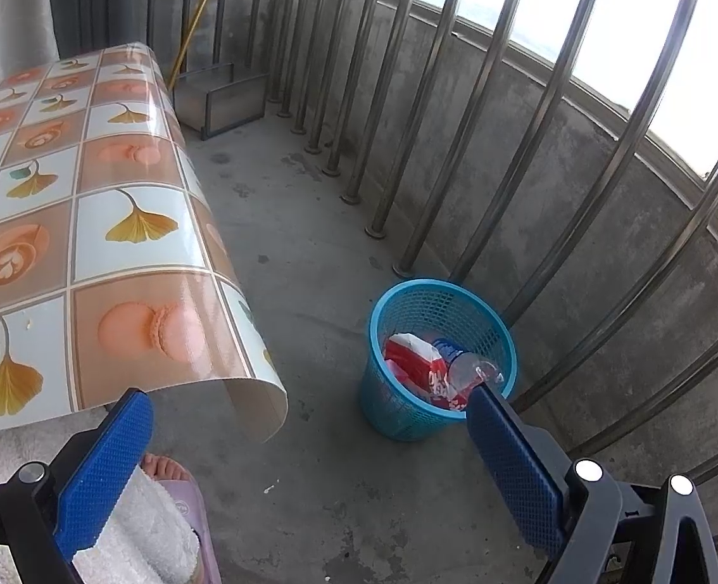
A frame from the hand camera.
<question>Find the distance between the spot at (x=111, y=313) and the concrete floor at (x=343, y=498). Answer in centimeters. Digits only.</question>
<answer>54.7</answer>
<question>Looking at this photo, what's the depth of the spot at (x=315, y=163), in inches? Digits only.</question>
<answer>49.4</answer>
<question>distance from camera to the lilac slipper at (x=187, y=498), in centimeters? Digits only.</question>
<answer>48.7</answer>
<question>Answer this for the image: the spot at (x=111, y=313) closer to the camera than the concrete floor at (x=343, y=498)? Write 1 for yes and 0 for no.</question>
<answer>1</answer>
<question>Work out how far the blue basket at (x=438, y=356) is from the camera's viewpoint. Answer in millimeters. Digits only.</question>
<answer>587</answer>
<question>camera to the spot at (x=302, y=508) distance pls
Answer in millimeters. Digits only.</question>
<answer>570</answer>
